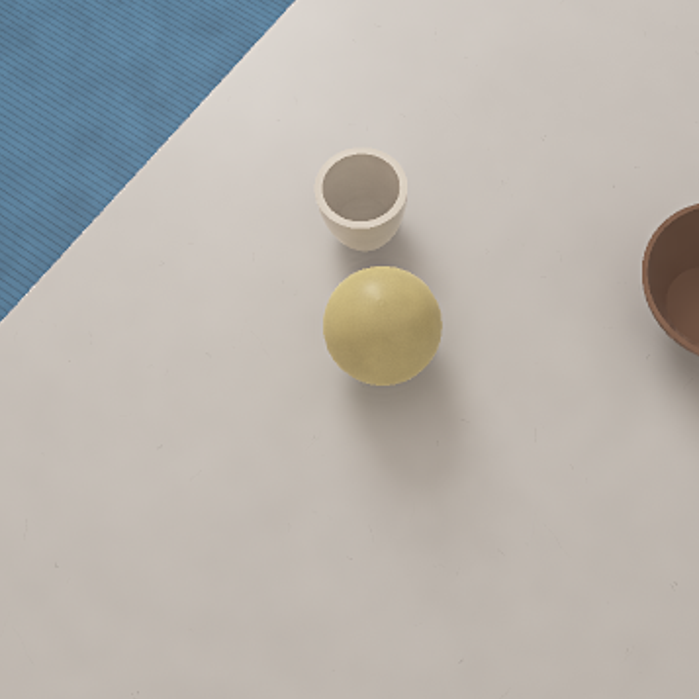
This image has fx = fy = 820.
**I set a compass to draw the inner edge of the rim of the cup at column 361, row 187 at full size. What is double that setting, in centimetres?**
approximately 3.9 cm

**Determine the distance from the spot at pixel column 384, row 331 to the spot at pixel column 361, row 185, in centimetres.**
approximately 10.9 cm

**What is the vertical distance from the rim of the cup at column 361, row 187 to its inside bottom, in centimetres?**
approximately 3.4 cm

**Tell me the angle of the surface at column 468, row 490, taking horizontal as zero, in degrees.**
approximately 0°

